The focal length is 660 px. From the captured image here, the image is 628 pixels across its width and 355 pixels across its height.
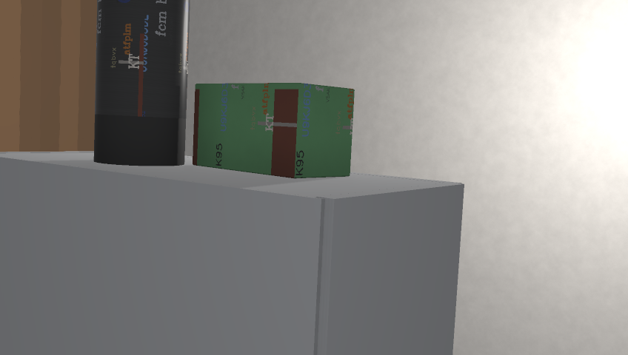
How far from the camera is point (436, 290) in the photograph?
48.3cm

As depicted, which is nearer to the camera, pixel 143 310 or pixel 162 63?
pixel 143 310

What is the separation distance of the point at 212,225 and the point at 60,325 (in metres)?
0.188

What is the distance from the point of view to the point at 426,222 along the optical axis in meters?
0.459

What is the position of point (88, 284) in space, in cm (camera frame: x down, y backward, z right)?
(8.0, -48.9, -16.8)

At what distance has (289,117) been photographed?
487 mm

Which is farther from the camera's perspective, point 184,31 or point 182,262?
point 184,31

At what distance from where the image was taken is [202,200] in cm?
41.6

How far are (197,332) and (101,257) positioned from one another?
105 mm

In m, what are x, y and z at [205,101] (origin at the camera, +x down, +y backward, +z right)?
(-0.064, -0.556, -0.092)

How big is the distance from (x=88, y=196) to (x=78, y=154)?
16.2 cm

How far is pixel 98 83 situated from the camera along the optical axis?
21.29 inches

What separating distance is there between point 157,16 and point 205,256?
0.715ft

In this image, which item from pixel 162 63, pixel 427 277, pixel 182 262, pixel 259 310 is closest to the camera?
pixel 259 310

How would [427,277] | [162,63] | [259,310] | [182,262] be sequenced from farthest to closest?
[162,63], [427,277], [182,262], [259,310]

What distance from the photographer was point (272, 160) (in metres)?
0.500

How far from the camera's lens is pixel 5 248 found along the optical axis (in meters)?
0.555

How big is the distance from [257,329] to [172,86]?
237 mm

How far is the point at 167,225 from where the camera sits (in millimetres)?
436

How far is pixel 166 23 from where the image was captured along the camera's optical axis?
1.747ft

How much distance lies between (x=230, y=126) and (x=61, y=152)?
0.713ft

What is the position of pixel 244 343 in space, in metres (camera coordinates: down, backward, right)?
(0.101, -0.400, -0.043)
